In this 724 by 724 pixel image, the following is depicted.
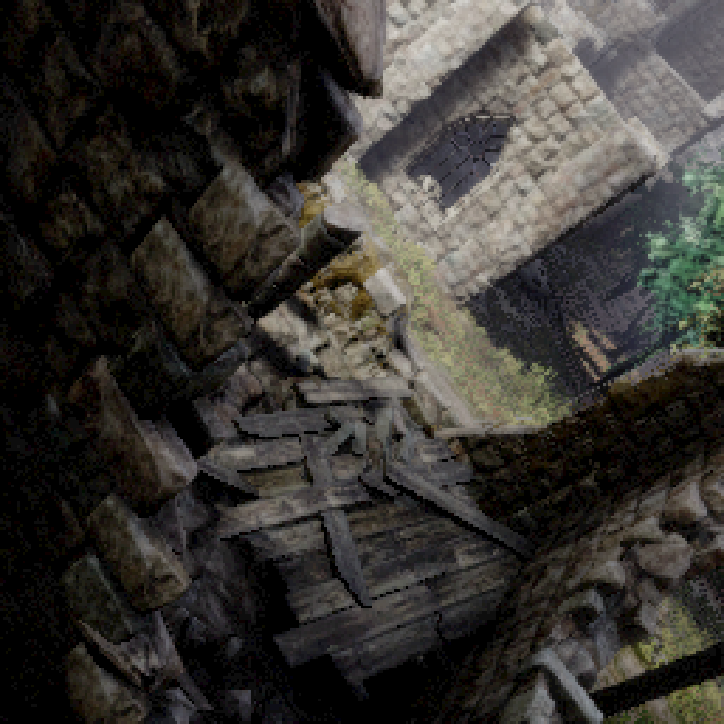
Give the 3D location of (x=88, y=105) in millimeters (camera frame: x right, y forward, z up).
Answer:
(-1319, 4284, 1203)

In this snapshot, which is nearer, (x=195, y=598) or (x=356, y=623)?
(x=195, y=598)

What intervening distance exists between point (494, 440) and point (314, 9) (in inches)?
423

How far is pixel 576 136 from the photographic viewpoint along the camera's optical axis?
2481 cm

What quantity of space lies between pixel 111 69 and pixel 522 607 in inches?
334

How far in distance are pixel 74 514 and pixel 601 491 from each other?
9782mm

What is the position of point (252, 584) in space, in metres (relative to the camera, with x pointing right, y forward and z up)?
(-1.22, 9.57, -2.45)

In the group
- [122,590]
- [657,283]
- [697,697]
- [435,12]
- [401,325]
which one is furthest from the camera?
[657,283]

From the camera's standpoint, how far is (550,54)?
80.9 ft

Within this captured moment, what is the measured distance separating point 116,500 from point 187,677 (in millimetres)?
3271

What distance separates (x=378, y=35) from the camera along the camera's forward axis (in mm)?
4247

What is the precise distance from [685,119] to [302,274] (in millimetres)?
34925

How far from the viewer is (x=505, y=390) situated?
2533 centimetres

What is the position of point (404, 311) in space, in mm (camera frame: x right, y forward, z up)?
(541, 14595, 717)

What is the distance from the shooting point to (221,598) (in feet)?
29.5

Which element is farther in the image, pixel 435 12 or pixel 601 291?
pixel 601 291

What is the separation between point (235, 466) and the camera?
10.5 metres

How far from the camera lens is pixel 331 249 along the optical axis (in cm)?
1169

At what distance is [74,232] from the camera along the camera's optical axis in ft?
14.7

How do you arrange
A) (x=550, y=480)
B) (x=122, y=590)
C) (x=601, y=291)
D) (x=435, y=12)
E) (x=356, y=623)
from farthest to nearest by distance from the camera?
(x=601, y=291) → (x=435, y=12) → (x=550, y=480) → (x=356, y=623) → (x=122, y=590)

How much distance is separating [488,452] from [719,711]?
1438cm

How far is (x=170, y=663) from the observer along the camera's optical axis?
5.12 metres

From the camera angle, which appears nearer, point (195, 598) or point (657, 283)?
point (195, 598)
